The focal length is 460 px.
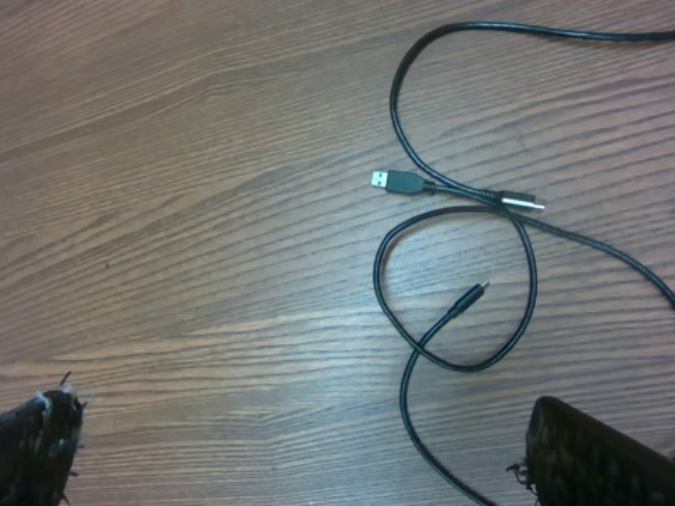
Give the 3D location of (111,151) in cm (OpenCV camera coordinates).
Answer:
(-21.0, -9.5, 41.1)

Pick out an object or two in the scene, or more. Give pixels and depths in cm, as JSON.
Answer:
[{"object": "small plug", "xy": [473, 293], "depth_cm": 33.3}, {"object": "USB plug", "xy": [390, 179], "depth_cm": 34.7}]

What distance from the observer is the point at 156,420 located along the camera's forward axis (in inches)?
14.62

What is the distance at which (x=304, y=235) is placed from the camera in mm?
365

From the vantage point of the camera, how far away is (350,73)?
1.222 ft

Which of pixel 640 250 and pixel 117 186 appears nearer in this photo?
pixel 640 250

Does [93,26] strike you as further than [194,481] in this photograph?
Yes

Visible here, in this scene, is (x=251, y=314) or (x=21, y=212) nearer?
(x=251, y=314)

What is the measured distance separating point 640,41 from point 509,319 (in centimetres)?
21.7

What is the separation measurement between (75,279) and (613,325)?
43.4 cm

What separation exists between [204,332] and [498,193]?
253mm

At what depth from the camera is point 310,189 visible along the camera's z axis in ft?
1.207

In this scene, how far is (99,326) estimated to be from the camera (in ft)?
1.286

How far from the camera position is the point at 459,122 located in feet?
1.151

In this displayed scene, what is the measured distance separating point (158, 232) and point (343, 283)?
171 millimetres

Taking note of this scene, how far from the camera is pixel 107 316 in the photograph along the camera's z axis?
1.285 ft

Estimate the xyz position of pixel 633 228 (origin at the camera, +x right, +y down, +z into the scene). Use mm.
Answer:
(200, -17, 320)

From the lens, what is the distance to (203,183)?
1.273 feet
